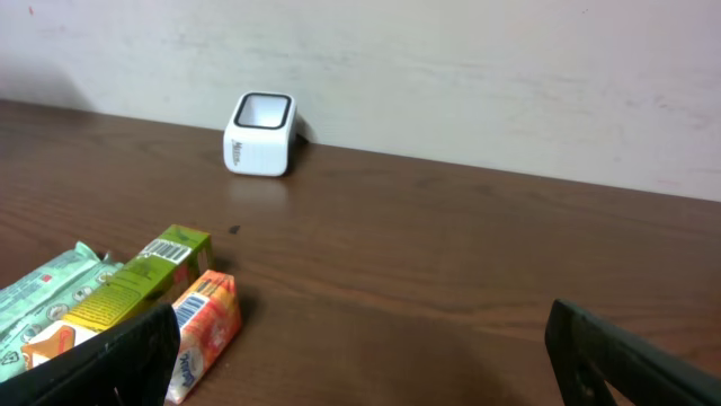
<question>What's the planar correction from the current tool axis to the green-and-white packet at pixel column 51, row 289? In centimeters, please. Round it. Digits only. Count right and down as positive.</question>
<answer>[-23, 10]</answer>
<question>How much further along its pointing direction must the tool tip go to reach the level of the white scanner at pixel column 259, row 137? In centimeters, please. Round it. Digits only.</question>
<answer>40</answer>
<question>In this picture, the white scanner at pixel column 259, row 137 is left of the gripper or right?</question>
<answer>left</answer>
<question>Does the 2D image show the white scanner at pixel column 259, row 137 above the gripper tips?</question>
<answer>yes</answer>
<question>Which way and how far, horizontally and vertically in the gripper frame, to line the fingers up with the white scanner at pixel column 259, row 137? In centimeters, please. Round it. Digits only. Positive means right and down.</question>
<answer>[-13, 5]</answer>
